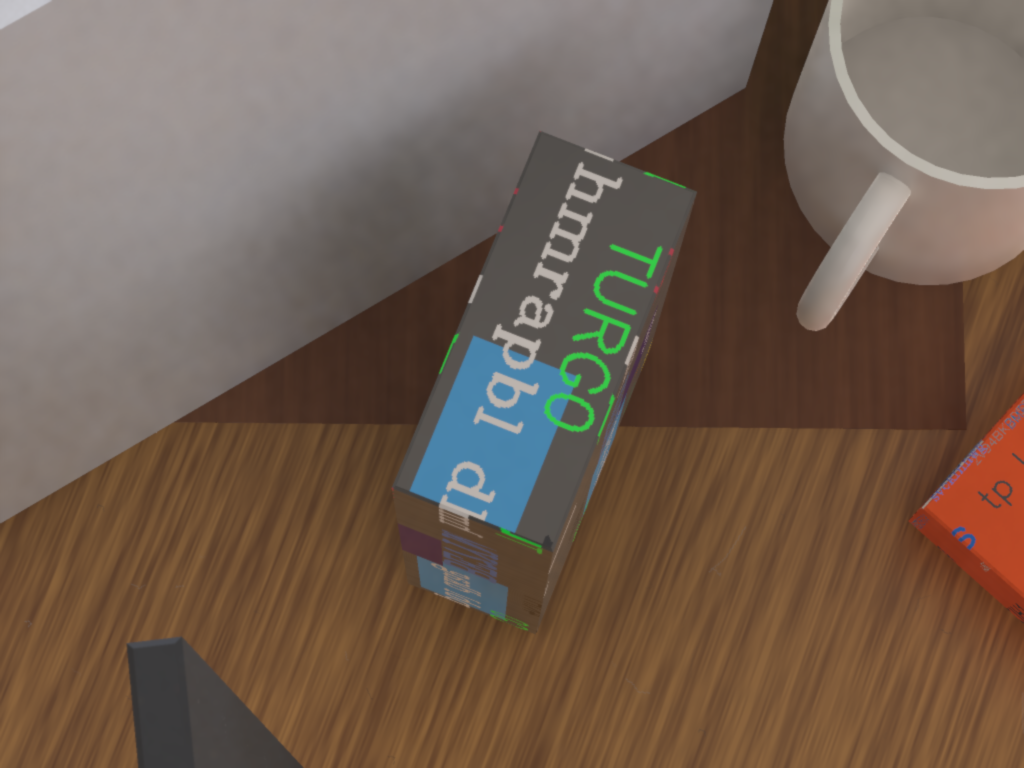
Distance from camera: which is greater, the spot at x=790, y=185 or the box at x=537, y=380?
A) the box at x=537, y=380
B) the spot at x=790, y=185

B

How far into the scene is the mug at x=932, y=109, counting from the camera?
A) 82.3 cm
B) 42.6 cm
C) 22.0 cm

A

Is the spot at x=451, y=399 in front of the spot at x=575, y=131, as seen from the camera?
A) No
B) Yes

B

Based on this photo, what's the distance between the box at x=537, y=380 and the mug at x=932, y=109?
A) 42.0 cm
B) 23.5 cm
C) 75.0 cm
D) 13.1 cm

B

